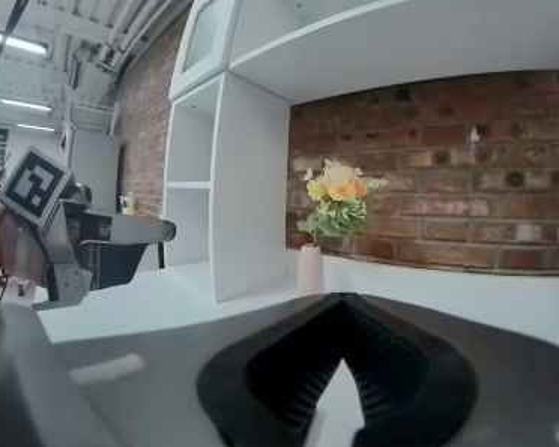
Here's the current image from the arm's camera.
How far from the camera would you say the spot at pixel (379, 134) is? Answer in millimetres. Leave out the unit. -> 506
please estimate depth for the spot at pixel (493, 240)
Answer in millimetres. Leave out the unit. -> 358
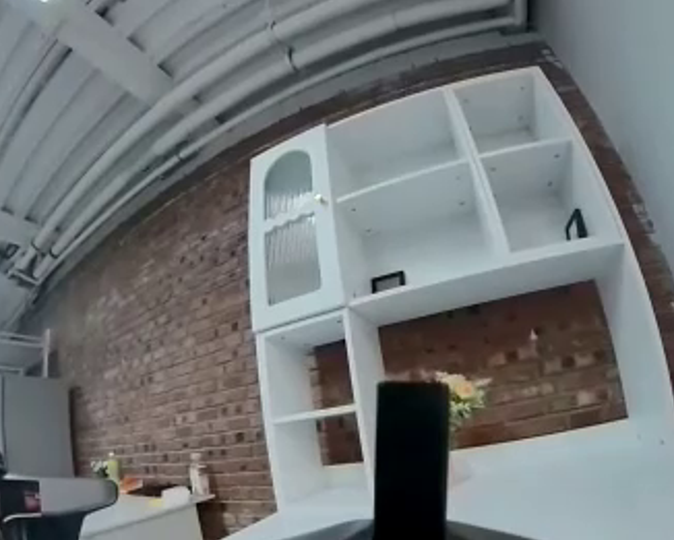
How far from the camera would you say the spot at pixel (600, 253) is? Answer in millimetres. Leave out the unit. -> 581
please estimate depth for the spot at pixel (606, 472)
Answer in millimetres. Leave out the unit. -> 400
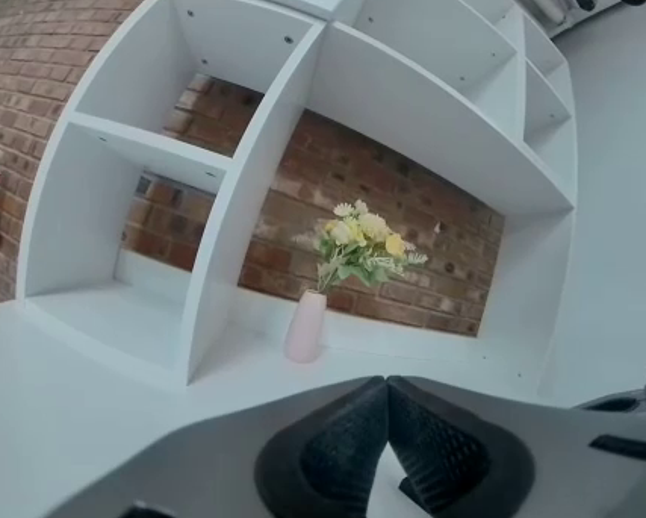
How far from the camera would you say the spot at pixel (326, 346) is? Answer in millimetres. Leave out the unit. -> 486
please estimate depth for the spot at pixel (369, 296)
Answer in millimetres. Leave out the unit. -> 600
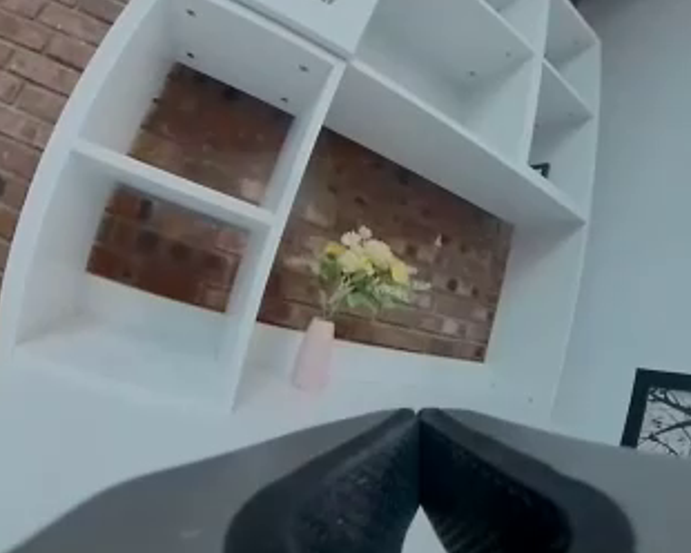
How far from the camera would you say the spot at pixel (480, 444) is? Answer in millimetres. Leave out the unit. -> 80
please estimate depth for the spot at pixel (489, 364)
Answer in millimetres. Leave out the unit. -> 879
